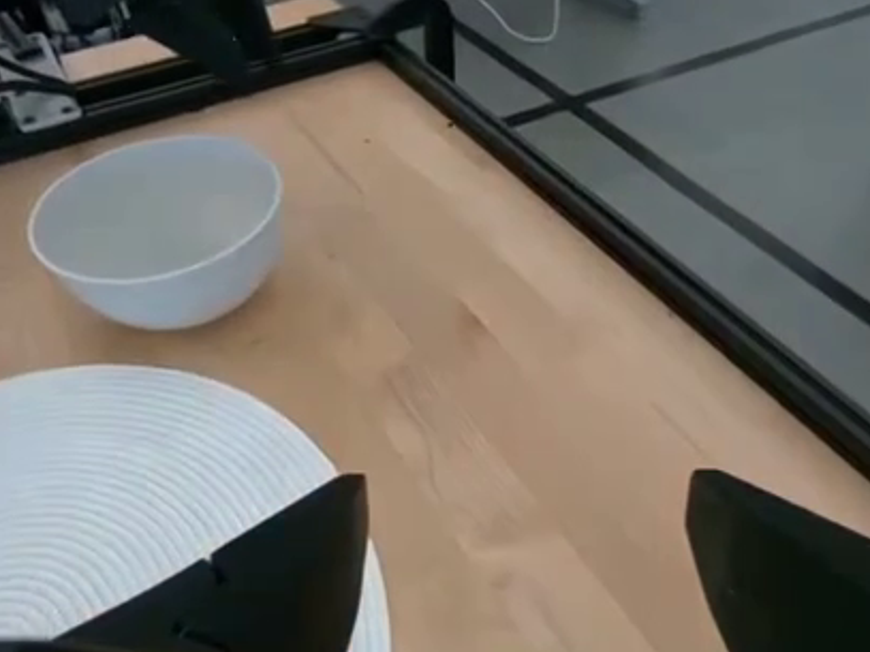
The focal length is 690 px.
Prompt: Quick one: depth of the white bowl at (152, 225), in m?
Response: Somewhere near 0.484 meters.

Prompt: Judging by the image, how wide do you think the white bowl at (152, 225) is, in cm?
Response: I'd say 14.6 centimeters.

